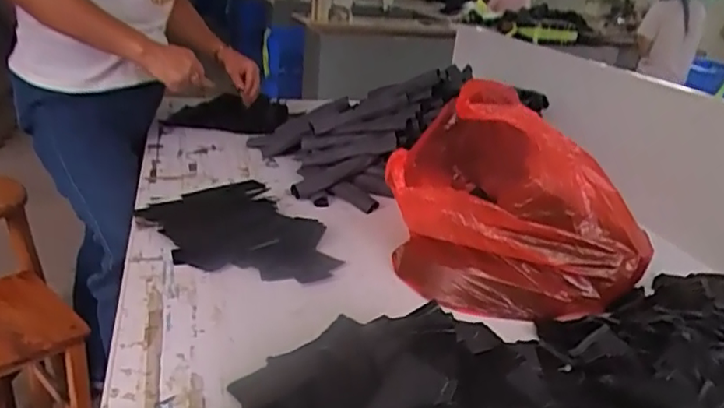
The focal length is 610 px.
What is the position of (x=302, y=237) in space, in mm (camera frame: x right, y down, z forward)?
(-91, 51, 927)

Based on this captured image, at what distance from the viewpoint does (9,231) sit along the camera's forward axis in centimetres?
150.7

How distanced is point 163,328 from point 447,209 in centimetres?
38.2

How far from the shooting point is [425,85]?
3.765 feet

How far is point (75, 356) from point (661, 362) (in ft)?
3.571

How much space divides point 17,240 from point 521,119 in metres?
1.322

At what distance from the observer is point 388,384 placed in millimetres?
496

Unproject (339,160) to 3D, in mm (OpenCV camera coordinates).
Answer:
(-44, -82, 1153)

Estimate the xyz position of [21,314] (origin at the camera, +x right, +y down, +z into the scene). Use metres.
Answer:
(-0.707, 0.230, 1.260)

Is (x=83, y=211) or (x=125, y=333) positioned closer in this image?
(x=125, y=333)

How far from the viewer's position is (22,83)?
1197mm

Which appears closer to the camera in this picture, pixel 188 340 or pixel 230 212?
pixel 188 340

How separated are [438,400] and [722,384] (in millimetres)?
308

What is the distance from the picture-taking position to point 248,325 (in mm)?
743

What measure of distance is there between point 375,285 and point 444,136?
1.100 feet

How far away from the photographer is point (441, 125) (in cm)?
102.7

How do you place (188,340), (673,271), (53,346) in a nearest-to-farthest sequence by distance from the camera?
1. (188,340)
2. (673,271)
3. (53,346)

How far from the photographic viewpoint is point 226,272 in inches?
32.49

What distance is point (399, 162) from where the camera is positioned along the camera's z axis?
85.6 cm

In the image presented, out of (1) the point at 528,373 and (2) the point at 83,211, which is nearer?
(1) the point at 528,373

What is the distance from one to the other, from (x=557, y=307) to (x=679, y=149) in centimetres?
51.9

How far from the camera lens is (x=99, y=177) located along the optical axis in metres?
1.104

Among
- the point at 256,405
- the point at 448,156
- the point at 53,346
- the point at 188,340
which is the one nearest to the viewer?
the point at 256,405
